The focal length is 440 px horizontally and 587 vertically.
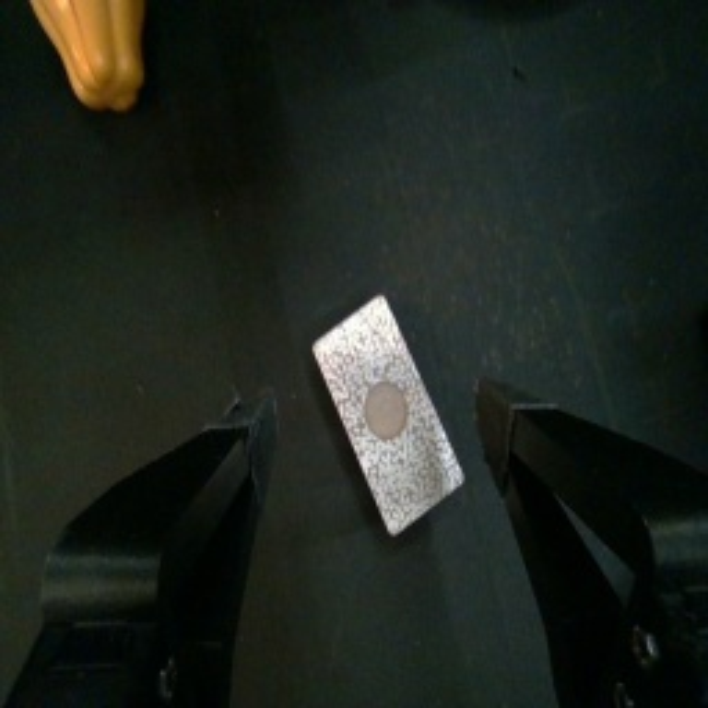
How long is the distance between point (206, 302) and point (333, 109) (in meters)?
0.110

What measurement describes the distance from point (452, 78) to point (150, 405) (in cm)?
21.6

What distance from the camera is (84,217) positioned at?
24.8 centimetres

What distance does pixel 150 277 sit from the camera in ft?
0.791

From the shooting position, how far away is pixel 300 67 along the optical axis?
25.2cm

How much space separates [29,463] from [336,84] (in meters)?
0.232

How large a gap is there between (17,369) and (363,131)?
21.8 cm

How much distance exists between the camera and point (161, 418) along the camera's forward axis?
231mm

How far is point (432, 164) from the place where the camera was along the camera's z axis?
0.796 feet

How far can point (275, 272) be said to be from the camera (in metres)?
0.239

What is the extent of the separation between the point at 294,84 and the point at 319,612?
0.220 m

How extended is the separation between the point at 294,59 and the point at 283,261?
0.303ft

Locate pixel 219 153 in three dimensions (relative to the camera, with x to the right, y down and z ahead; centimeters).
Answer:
(-7.7, -8.7, 24.9)

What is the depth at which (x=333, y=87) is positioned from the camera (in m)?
0.250

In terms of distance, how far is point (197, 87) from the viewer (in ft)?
0.832

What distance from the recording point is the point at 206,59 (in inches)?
10.05

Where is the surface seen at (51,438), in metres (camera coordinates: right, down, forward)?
(-0.164, 0.034, 0.233)

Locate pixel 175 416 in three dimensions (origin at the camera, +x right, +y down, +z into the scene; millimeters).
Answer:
(-95, 24, 231)
